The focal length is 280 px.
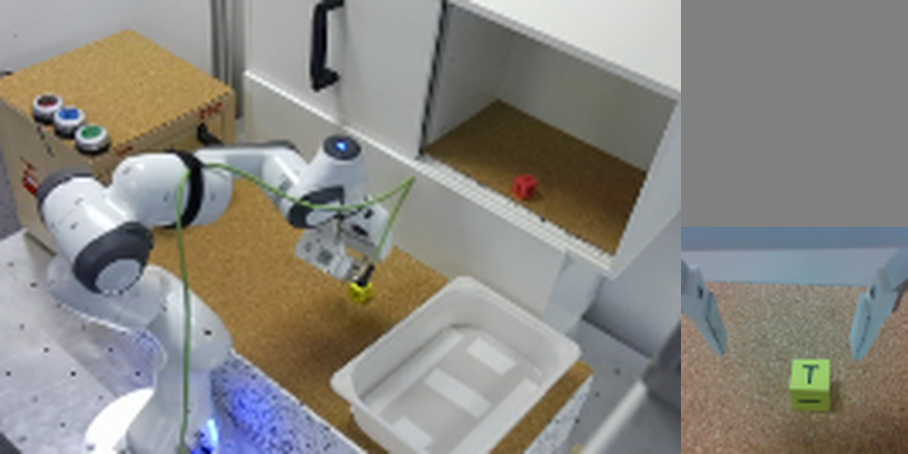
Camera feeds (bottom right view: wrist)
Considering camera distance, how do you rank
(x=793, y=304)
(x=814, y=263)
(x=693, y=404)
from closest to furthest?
(x=693, y=404)
(x=793, y=304)
(x=814, y=263)

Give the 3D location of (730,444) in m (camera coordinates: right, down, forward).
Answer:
(-0.056, 0.088, 0.244)

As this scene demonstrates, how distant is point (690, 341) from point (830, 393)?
0.17 meters

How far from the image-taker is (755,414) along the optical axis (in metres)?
0.26

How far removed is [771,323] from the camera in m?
0.34

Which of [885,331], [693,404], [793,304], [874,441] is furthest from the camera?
[793,304]

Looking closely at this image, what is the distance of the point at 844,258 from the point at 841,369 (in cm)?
19.7

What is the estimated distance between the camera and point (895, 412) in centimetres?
25.6

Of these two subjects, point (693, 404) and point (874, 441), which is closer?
point (874, 441)

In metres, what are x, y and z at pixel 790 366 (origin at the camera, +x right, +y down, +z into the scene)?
(-0.007, 0.027, 0.298)

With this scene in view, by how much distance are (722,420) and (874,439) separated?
0.439ft

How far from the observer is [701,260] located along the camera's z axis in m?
0.42

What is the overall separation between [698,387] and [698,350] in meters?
0.05

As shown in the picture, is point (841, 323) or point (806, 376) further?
point (841, 323)

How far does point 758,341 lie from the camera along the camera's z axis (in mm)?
324

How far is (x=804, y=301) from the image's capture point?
14.52 inches

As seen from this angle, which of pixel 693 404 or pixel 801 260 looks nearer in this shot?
pixel 693 404

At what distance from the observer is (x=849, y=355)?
0.30 metres

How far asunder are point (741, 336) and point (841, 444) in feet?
0.54

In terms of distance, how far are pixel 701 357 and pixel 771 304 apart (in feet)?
0.37

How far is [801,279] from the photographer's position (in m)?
0.39

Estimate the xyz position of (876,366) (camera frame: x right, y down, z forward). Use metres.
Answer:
(0.081, 0.026, 0.291)

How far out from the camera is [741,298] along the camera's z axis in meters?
0.38
